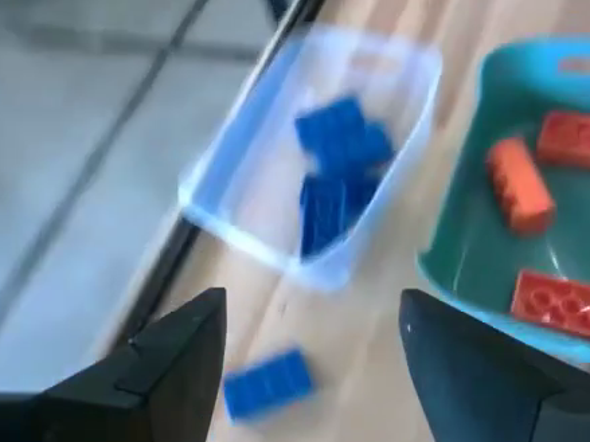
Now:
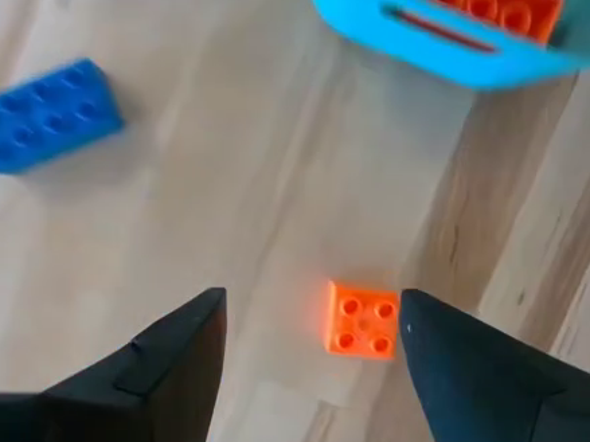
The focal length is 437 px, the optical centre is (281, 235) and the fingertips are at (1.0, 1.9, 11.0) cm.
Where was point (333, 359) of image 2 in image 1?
out of view
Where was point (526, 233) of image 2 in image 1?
out of view
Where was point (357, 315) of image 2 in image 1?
out of view
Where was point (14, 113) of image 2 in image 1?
[252, 383]
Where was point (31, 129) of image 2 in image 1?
[261, 393]
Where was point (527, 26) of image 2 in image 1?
out of view
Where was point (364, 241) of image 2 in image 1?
out of view
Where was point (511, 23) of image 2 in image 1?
out of view
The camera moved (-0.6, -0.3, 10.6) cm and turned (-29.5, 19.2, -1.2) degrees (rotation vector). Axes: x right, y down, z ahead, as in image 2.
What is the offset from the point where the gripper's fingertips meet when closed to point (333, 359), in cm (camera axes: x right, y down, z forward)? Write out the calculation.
Match in image 1: out of view, so can't triangulate
Depth ≈ 22.4 cm
Right of the camera = (x - centre x) × depth / focal length = (333 - 281) × 22.4 / 437 = 2.7 cm
Down from the camera = (y - centre y) × depth / focal length = (359 - 235) × 22.4 / 437 = 6.4 cm
From the fingertips = (right, down, depth) - fingertips = (2.7, 6.4, 22.4) - (1.0, 1.9, 11.0) = (1.7, 4.5, 11.4) cm
Between the fingers? no
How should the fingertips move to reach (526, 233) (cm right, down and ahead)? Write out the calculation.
Match in image 1: out of view, so can't triangulate
Depth ≈ 22.0 cm
Right of the camera = (x - centre x) × depth / focal length = (526 - 281) × 22.0 / 437 = 12.3 cm
Down from the camera = (y - centre y) × depth / focal length = (233 - 235) × 22.0 / 437 = -0.1 cm
From the fingertips = (right, down, depth) - fingertips = (12.3, -0.1, 22.0) - (1.0, 1.9, 11.0) = (11.3, -2.0, 11.0) cm
Between the fingers? no
